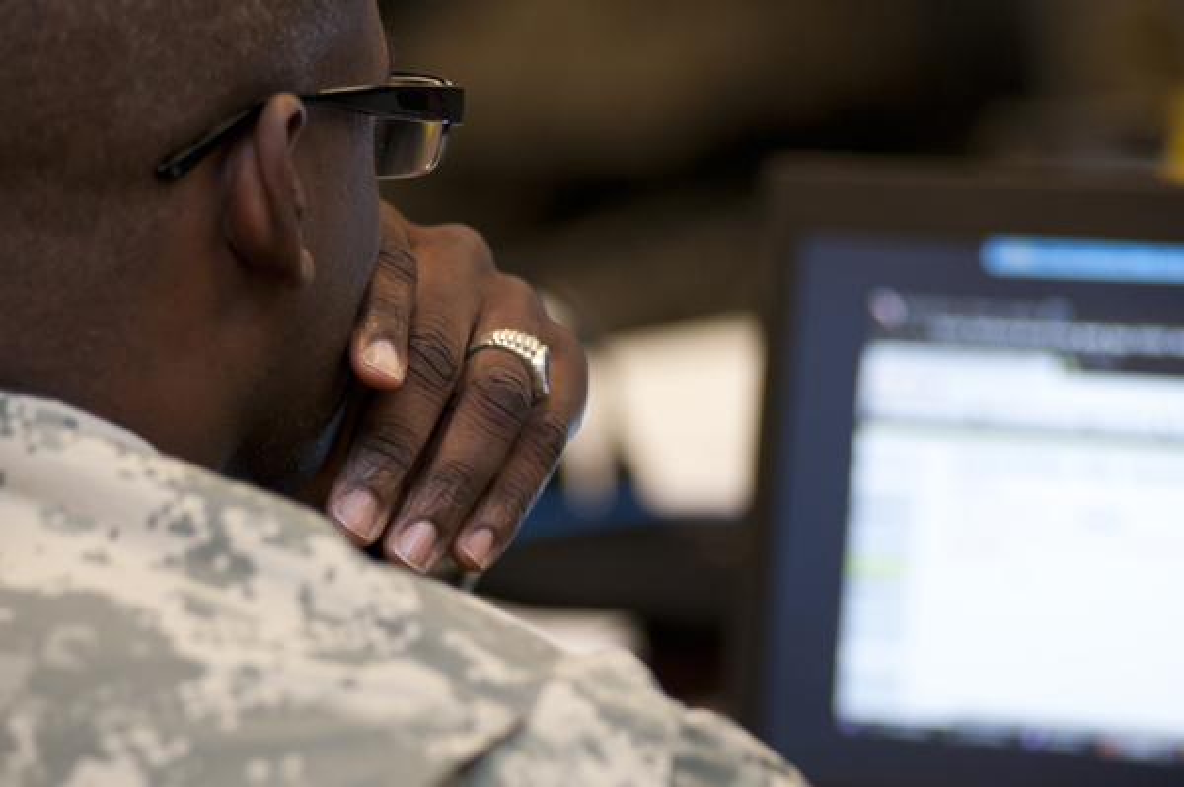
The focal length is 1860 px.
camera-to-eyeglasses distance:
559 millimeters
measured distance the eyeglasses at column 393, row 117 to the eyeglass lens at column 407, row 146:
52 millimeters
range to the wedding ring at column 523, row 352:
663 millimeters
the spot at column 1042, row 551 or the eyeglass lens farther away:
The spot at column 1042, row 551
